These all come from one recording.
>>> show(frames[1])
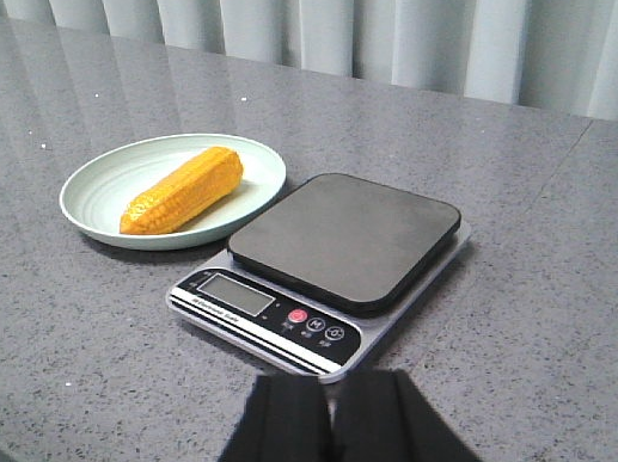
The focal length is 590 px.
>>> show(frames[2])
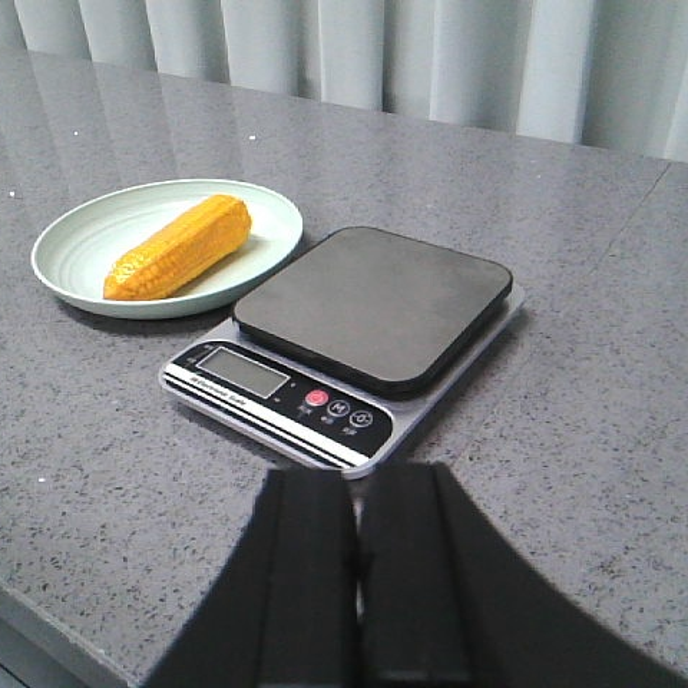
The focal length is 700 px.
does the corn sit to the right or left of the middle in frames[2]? Left.
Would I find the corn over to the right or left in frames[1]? Left.
